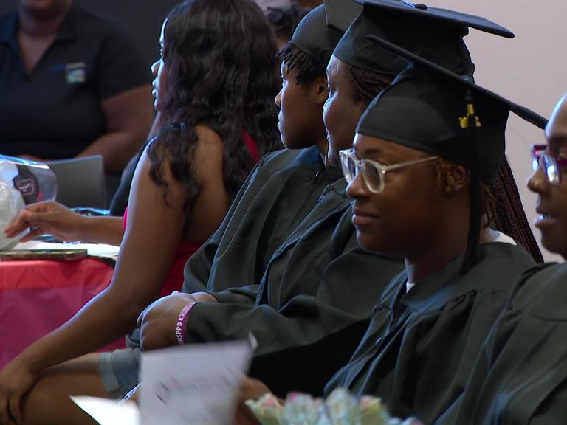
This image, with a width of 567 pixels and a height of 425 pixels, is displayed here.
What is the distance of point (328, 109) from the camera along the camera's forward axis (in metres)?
4.53

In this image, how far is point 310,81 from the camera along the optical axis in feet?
16.7

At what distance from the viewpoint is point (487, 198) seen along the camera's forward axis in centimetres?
385

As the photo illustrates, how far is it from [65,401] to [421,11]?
1837 millimetres

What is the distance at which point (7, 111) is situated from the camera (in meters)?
10.4

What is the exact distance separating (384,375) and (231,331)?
2.87 feet

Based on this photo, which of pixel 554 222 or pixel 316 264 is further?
pixel 316 264

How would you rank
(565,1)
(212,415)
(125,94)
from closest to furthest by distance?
1. (212,415)
2. (565,1)
3. (125,94)

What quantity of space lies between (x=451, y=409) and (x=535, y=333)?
0.27m

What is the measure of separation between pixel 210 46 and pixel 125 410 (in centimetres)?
283

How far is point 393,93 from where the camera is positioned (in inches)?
152

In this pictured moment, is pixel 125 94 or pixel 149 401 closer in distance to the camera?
pixel 149 401

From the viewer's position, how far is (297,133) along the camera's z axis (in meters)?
5.13

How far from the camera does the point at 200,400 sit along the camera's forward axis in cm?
265

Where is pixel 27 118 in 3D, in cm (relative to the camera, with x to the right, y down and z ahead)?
(-125, -46, 1034)

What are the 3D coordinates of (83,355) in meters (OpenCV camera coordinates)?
(-0.54, 0.38, 5.71)

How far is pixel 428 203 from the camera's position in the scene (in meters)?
3.72

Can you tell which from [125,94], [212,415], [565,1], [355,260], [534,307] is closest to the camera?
[212,415]

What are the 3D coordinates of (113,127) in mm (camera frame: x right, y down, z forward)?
(-835, -419, 10406)

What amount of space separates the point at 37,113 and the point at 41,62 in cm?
33

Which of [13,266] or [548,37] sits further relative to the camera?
[548,37]

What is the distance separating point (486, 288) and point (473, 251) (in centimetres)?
11

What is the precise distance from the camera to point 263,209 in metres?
5.36
